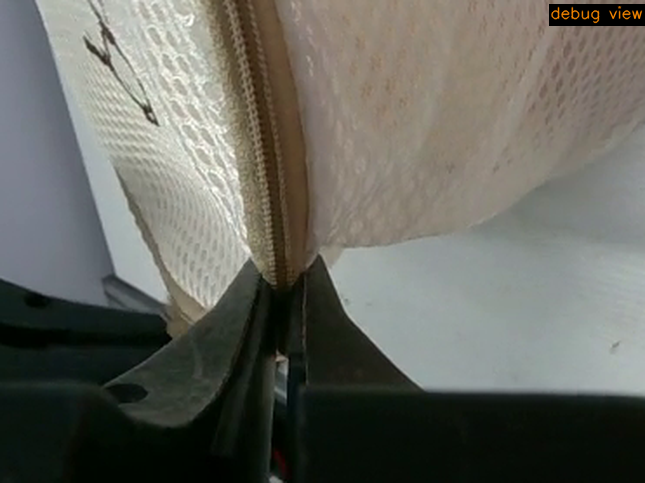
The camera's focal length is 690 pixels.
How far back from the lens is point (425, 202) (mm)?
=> 141 mm
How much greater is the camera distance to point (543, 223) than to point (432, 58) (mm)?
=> 144 mm
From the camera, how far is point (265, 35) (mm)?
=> 102 mm
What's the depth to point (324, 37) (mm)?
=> 105 mm
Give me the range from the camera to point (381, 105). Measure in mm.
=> 116 mm
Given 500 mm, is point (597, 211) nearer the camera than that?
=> Yes
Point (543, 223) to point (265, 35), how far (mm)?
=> 186 mm
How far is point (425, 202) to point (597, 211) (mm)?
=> 126 mm
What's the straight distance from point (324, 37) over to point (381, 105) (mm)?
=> 17 mm
